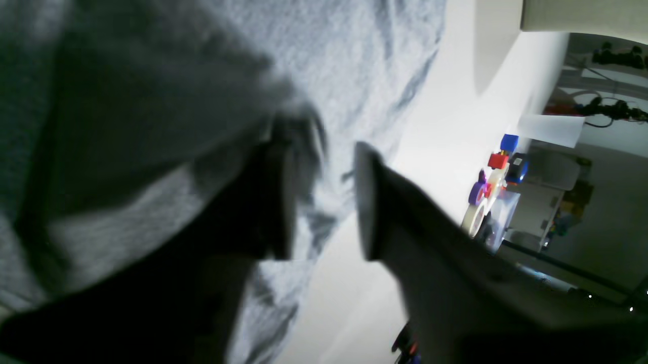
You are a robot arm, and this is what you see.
From where the picture was taken, the surface at <344, 118> is about 19.2 centimetres away.
The scene depth at the surface at <545, 17> is 48.5 centimetres.
The estimated depth of the surface at <510, 70> from the camera is 56.9 centimetres.
The segment joining the surface at <510, 70> and the surface at <344, 118> has a length of 55.9 centimetres.
The range from the camera to the surface at <374, 91> is 22.3 centimetres.
The camera sees the surface at <105, 258> at a depth of 10.7 centimetres.
